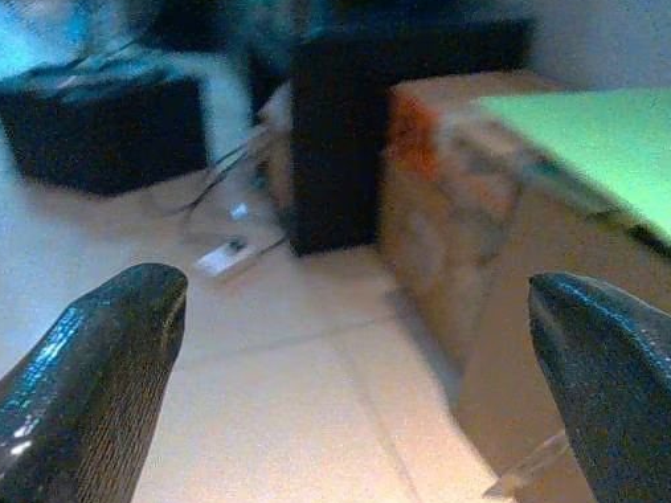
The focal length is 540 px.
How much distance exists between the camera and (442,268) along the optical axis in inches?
40.25

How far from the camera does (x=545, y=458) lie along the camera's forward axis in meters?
0.766

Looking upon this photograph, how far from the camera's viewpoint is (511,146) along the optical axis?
831mm

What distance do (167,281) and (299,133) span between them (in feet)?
3.347

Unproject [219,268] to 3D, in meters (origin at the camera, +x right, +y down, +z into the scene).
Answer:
(-0.266, 0.038, 1.225)

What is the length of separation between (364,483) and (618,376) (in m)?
0.866

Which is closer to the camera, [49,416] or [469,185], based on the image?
[49,416]

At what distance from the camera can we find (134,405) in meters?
0.078

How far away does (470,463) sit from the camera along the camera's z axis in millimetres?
904

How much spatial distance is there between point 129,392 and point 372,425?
3.028ft

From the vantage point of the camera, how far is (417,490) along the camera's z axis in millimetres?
865

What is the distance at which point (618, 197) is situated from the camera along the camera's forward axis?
1.727 ft

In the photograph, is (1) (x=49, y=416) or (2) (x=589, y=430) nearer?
(1) (x=49, y=416)

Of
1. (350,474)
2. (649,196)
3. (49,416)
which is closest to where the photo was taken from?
(49,416)

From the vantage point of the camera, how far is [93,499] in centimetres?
6.7

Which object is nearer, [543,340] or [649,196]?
[543,340]

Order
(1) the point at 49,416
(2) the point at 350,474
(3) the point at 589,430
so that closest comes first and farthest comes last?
1. (1) the point at 49,416
2. (3) the point at 589,430
3. (2) the point at 350,474

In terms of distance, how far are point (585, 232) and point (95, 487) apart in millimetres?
616

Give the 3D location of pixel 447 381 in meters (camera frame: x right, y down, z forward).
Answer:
(0.211, 0.245, 1.029)

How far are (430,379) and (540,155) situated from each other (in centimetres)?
50.4

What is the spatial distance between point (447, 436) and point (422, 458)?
66mm

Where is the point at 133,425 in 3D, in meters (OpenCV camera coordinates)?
(-0.030, 0.026, 0.079)

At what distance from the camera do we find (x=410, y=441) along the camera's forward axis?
928mm
